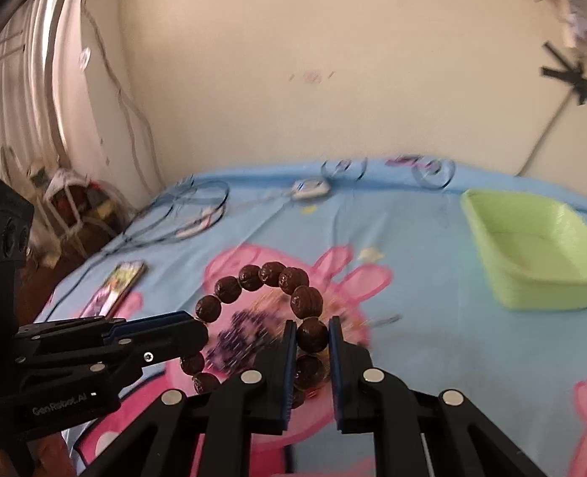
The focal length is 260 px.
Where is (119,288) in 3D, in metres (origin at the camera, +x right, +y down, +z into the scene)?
(-0.255, 0.064, 0.308)

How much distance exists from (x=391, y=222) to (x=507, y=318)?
0.193 metres

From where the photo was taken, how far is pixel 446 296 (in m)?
0.195

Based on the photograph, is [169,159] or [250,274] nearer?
[250,274]

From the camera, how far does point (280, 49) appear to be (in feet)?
1.293

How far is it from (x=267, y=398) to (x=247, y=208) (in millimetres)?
403

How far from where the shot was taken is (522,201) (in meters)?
0.226

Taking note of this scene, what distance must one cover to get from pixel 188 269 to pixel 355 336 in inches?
9.15

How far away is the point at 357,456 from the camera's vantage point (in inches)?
4.21

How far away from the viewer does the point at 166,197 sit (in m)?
0.632

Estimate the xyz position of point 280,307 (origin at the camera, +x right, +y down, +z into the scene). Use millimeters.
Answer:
(-12, 63, 231)

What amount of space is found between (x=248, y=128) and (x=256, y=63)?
0.146 meters

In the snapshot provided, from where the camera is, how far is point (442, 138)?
0.360 metres

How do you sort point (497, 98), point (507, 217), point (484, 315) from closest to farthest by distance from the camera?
point (484, 315), point (507, 217), point (497, 98)

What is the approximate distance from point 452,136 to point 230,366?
450mm

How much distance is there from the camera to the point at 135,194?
2.208 ft

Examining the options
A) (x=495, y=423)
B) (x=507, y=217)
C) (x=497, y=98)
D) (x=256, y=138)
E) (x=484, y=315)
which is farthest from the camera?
(x=256, y=138)

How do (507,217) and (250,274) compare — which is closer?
(250,274)

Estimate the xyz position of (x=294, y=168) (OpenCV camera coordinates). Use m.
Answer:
(0.001, -0.136, 0.493)

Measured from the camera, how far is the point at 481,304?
0.578 ft

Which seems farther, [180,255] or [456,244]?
[180,255]

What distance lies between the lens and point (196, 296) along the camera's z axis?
269 millimetres

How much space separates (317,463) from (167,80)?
0.772 m
